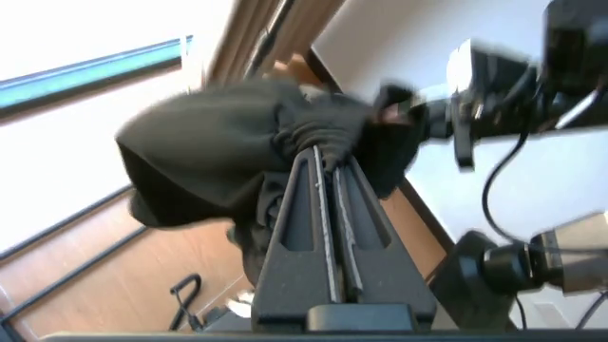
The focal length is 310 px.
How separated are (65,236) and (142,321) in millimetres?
380

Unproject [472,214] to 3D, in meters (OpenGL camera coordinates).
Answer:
(0.872, -0.218, -1.538)

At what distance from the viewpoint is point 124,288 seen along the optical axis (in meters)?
1.026

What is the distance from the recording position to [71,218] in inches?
40.58

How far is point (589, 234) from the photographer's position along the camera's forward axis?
43.4cm

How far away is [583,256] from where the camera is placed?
1.402 feet

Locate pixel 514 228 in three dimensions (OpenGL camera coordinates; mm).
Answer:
(1009, -270, -1427)

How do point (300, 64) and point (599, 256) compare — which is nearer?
point (599, 256)

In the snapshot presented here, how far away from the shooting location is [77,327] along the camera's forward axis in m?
0.940

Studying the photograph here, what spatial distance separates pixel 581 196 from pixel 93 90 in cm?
196.8

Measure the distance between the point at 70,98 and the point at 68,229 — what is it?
51.1 cm

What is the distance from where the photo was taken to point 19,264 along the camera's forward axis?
934 millimetres

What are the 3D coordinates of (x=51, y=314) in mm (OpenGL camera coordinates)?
(-746, -435, -922)

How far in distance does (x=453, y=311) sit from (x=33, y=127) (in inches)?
54.71

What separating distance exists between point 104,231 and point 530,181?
5.502ft

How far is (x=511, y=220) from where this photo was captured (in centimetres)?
141.7

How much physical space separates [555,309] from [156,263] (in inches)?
72.38

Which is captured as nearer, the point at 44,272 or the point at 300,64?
the point at 44,272

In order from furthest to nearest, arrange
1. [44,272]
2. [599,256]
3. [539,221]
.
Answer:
[539,221] > [44,272] > [599,256]

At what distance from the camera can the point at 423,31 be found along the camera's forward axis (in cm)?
136.1

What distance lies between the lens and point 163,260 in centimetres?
110.7

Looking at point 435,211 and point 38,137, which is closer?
point 38,137

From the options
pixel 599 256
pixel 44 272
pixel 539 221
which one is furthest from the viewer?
pixel 539 221
